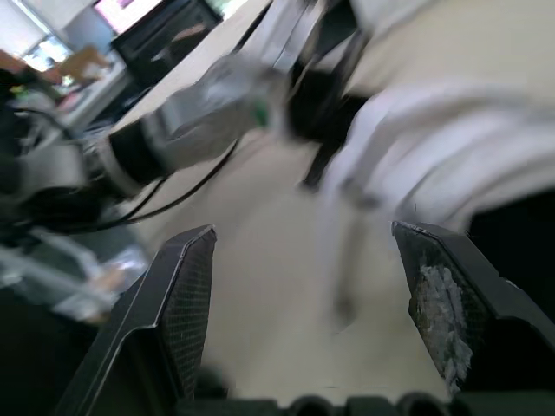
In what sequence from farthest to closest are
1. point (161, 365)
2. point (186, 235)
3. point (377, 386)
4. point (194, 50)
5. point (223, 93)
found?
point (194, 50)
point (223, 93)
point (377, 386)
point (186, 235)
point (161, 365)

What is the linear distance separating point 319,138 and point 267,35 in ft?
0.26

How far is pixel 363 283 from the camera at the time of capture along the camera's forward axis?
0.657 feet

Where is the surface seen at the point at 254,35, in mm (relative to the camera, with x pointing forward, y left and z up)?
(183, 14, 95)

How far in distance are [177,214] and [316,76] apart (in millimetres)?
206

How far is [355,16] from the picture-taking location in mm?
359

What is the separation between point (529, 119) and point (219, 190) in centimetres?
26.0

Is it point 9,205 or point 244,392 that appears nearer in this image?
point 244,392

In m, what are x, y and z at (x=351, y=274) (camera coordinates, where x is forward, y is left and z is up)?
(0.208, -0.044, -0.038)

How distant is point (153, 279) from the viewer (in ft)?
0.23

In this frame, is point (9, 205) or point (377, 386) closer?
point (377, 386)

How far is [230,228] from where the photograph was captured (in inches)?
11.77

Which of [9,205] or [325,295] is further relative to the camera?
[9,205]

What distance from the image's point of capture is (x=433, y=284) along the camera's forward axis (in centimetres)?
7.8

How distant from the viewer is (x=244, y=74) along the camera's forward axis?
0.21 metres

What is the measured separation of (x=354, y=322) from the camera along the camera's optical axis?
0.19 m

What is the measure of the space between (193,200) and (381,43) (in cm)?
25.1

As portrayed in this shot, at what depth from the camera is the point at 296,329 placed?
0.21m

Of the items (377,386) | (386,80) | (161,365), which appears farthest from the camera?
(386,80)

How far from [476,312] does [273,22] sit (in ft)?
0.55

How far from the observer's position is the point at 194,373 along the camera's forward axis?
0.07 m

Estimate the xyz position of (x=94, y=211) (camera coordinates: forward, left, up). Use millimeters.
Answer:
(301, 165, 1)

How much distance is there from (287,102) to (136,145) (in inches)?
5.19
